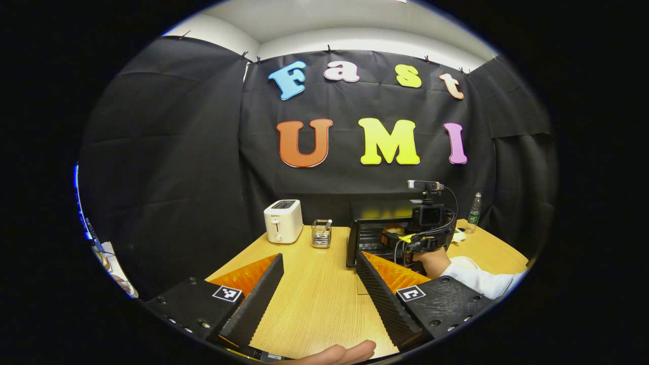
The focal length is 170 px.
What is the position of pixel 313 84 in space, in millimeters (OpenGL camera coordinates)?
(-54, 720, -837)

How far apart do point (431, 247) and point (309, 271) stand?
1.150ft

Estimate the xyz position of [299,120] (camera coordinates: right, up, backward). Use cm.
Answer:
(-12.9, 43.1, -86.7)

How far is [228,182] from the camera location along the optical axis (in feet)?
2.632

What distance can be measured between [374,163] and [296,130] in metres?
0.473

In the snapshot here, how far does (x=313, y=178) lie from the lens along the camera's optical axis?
0.855 metres

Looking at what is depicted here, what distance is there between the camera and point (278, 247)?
57.0 cm

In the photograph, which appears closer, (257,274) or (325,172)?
(257,274)

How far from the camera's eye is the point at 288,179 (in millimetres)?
875

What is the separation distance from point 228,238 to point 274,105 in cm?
95.9

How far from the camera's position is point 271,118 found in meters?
0.865

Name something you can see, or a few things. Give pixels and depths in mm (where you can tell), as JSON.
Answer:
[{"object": "plastic bottle", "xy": [474, 208]}, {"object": "black electric oven", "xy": [372, 215], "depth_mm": 419}, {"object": "white sleeve", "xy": [481, 280]}, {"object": "wooden table", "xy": [314, 294], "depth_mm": 323}, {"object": "white toaster", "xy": [283, 220], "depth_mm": 593}]

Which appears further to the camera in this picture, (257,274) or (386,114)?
(386,114)

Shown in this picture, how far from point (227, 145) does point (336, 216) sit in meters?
0.757

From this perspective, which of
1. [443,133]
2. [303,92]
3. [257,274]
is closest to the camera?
[257,274]

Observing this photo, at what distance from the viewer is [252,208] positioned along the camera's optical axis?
37.28 inches

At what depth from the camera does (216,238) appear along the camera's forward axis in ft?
2.350

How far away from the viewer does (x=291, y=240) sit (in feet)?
1.980
